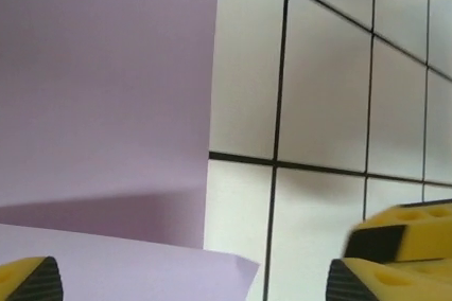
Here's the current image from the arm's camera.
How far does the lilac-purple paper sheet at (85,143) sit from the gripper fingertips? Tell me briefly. Looks like 7.4 centimetres.
